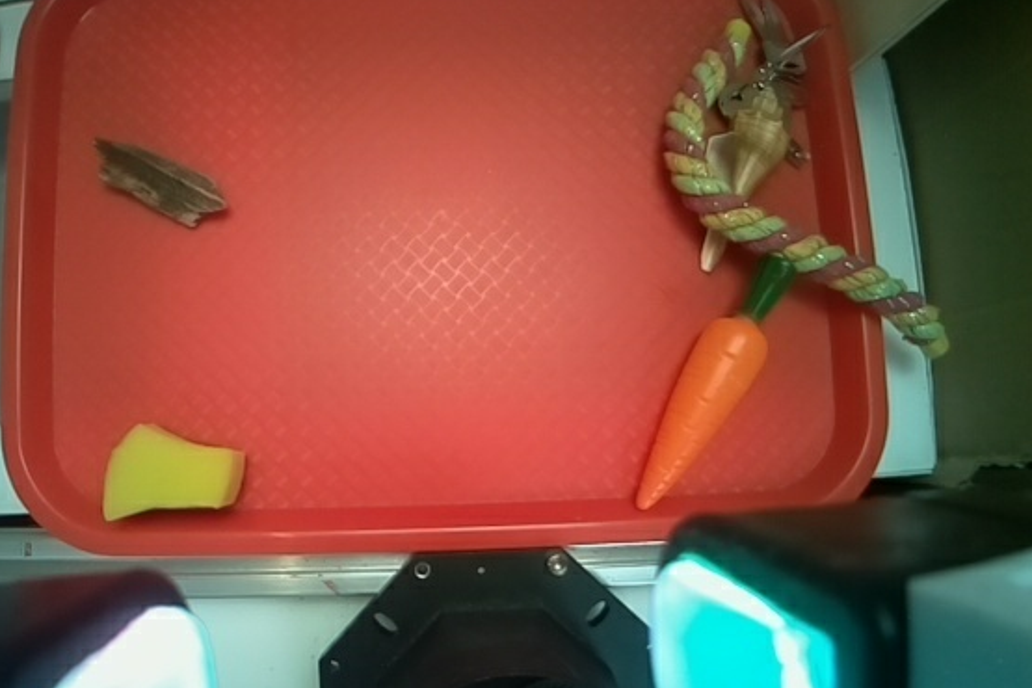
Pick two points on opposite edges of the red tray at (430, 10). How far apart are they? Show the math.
Real size ≈ 40.7 cm
Edges: (6, 245), (869, 245)
Size in the image = 869 - 6 = 863 px
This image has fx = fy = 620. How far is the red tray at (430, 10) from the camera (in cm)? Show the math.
Depth = focal length * real size / size in the image = 620 * 40.7 / 863 = 29.2 cm
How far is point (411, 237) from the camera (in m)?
0.293
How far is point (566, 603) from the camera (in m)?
0.268
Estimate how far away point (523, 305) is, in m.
0.291
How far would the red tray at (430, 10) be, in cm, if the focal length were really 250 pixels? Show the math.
Depth = focal length * real size / size in the image = 250 * 40.7 / 863 = 11.8 cm
